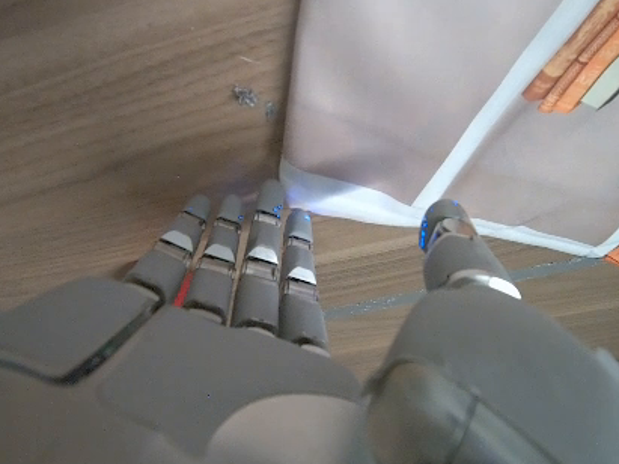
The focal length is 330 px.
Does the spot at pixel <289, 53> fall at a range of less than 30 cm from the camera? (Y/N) Y
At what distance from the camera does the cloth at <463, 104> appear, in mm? About 164 mm from the camera.
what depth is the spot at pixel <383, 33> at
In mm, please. That's 145 mm.
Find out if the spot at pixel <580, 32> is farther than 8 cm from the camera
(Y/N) Y
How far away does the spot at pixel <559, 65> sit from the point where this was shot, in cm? Its depth is about 16.9 cm.
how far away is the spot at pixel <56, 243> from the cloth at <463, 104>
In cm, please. Somewhere around 25.6 cm.
